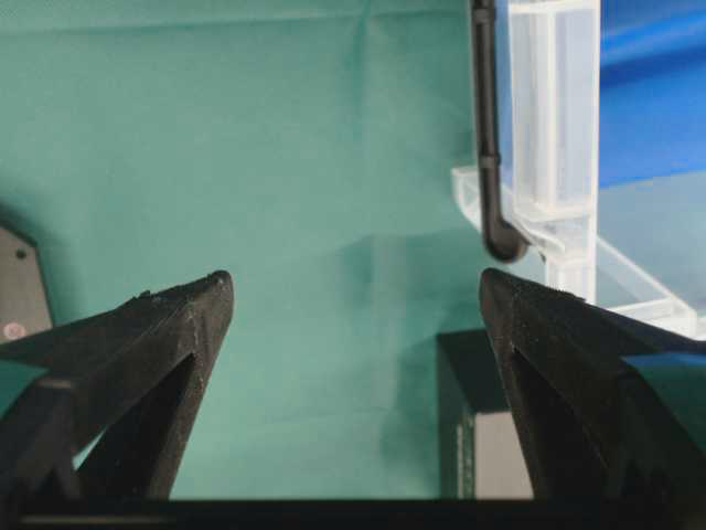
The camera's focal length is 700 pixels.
Is pixel column 250, row 29 or is pixel column 182, row 475 the farther one from the camera?
Answer:
My answer is pixel column 182, row 475.
What's the distance from my viewpoint to pixel column 215, row 194 (centimeters)?
Answer:
The depth is 38.2 cm.
Compared with pixel column 608, row 106, is pixel column 425, row 343 farther from the camera? Answer yes or no.
Answer:
Yes.
What's the 3D distance pixel column 250, row 29 to pixel column 634, row 148 (centimeters)?
Answer:
Roughly 21.5 cm.
How far away does pixel column 634, row 148 sit from the point where this was shot (centimeters)?
Answer:
Somewhere near 38.2 cm.
Range to pixel column 78, row 220 (centimeters)?
Answer:
Roughly 37.7 cm from the viewpoint.
If I drew a straight line from pixel column 215, row 194 to pixel column 425, row 343, how long would it be (centimeters)?
Answer:
It's about 15.8 cm.
